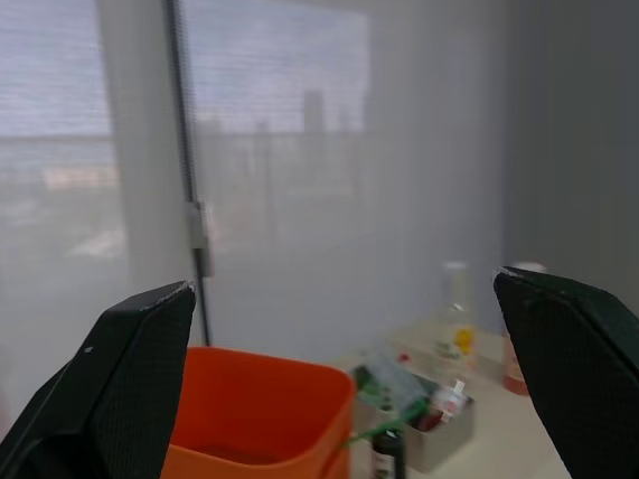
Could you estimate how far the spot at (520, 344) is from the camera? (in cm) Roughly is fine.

The depth is 9 centimeters.

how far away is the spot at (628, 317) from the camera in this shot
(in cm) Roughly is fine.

It's about 7 centimeters away.

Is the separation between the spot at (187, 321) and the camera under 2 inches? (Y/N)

N

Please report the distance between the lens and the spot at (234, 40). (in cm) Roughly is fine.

Depth: 74 centimeters.

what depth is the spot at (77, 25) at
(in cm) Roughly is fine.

Maybe 60 centimeters.

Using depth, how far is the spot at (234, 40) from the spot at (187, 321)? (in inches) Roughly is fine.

29 inches

